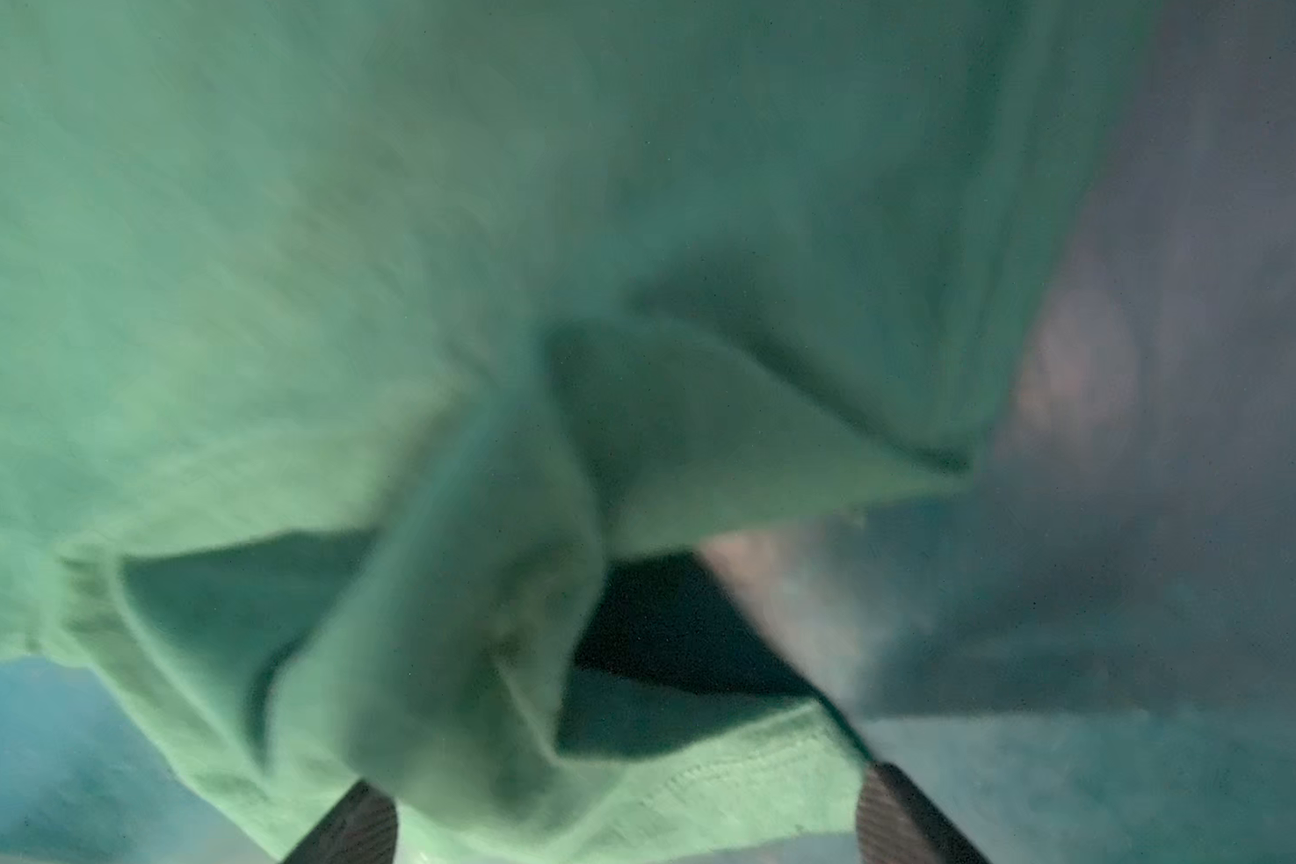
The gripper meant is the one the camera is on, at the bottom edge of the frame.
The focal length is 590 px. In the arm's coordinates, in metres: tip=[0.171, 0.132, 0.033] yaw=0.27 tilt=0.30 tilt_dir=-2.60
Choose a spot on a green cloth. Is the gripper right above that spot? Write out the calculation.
Green cloth: at (287, 315)
Spot straight below the gripper: (626, 711)
Error right in the picture ≈ -0.054 m
Error up in the picture ≈ 0.065 m
Picture right, in the arm's axes = (cos(yaw), sin(yaw)) = (cos(0.27), sin(0.27)) = (0.964, 0.267)
Picture up, in the arm's axes = (-sin(yaw), cos(yaw)) = (-0.267, 0.964)
Move = error right * picture right + error up * picture up = -0.054 * (0.964, 0.267) + 0.065 * (-0.267, 0.964) = (-0.069, 0.048) m
Target = tip + move = (0.171, 0.132) + (-0.069, 0.048) = (0.102, 0.180) m
Distance to move = sqrt((-0.069)^2 + 0.048^2) = 0.084 m
Lined up (within 0.02 m)? 0.084 >= 0.02, so no
